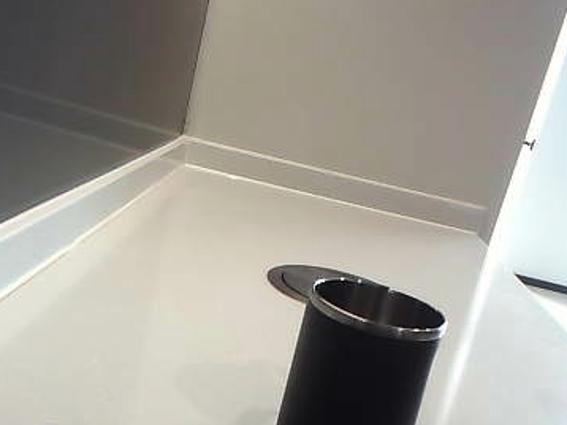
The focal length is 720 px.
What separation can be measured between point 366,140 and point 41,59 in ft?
2.597

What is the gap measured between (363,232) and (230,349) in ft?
2.067

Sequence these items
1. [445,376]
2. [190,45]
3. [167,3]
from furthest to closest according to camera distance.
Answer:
1. [190,45]
2. [167,3]
3. [445,376]

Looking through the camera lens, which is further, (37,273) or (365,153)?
(365,153)

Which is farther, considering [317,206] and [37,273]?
[317,206]

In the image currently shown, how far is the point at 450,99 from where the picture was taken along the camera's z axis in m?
1.319

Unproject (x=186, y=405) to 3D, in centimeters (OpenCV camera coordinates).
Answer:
(-6.7, 13.3, 48.7)

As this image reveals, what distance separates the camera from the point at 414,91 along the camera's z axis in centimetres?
131.4

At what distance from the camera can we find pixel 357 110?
1.320 meters

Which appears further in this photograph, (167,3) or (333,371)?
(167,3)

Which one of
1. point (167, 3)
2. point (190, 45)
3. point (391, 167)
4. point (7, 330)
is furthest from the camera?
point (391, 167)

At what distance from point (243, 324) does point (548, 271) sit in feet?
12.388

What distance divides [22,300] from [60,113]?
19.5cm

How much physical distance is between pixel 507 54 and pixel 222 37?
1.653ft

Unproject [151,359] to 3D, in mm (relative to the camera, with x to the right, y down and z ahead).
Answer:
(-102, 113, 547)

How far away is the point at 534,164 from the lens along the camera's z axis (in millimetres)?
3976

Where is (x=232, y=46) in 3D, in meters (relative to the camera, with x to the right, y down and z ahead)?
(-0.091, -0.291, 1.293)

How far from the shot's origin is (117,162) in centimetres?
94.9

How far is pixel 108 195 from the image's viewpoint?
884 mm

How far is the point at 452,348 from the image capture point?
2.394 ft

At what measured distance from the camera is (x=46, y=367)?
49.8 centimetres

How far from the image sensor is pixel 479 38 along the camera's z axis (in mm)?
1294

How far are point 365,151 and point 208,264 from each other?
596 millimetres
